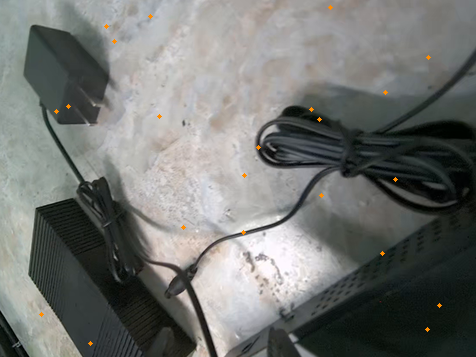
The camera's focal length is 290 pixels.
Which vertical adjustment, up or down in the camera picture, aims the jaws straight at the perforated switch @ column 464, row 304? Up.
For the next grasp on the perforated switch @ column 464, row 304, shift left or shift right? Right.
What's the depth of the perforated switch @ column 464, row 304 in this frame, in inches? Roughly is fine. 3 inches.
